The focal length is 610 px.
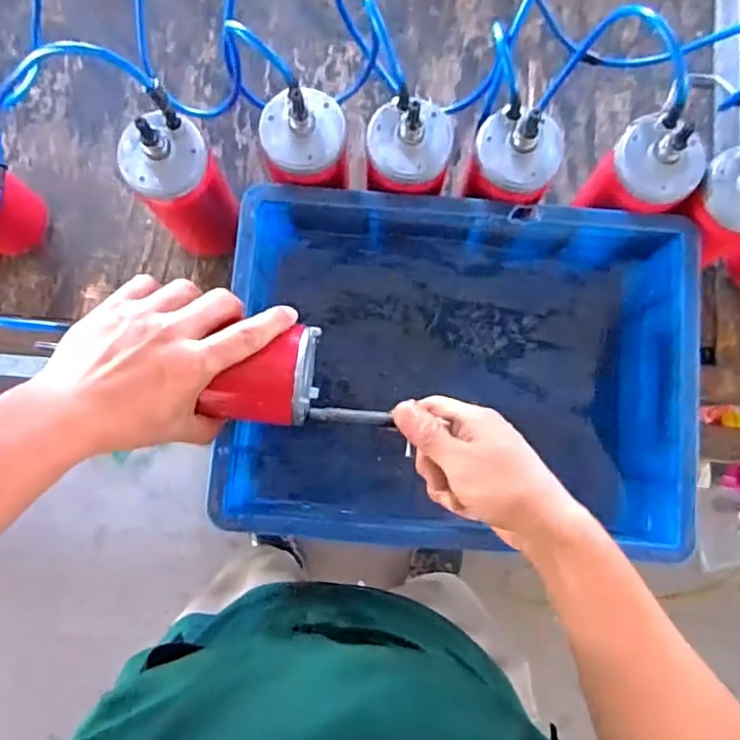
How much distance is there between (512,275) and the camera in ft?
1.958

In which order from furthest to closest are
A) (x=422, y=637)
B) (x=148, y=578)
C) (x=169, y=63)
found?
(x=148, y=578), (x=169, y=63), (x=422, y=637)

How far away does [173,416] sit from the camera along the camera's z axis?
41.7 cm

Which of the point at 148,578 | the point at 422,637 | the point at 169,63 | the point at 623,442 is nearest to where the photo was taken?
the point at 422,637

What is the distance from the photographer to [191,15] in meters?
0.719

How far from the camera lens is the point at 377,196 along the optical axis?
1.716 ft

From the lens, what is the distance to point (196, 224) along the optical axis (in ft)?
2.039

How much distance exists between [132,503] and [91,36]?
0.953m

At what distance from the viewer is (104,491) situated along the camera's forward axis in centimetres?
135.1

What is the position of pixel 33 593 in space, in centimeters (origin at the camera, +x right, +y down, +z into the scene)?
(-72.3, 47.9, 130.2)

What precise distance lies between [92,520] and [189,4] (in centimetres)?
106.5

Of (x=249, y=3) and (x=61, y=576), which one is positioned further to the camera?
(x=61, y=576)

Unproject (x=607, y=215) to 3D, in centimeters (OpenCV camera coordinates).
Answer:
(20.9, -13.5, 53.6)

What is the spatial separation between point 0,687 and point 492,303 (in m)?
1.338

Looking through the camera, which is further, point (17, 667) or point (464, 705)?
point (17, 667)

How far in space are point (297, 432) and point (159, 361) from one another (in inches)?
7.81

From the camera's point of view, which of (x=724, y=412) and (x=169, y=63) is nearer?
(x=169, y=63)

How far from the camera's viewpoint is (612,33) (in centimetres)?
70.3

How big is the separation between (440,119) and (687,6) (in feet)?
1.383

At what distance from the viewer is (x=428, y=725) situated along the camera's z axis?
0.348 meters

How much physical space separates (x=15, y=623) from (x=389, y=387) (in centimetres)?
117.1

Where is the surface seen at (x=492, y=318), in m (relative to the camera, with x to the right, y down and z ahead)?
(0.121, -0.050, 0.602)

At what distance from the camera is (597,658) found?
391mm
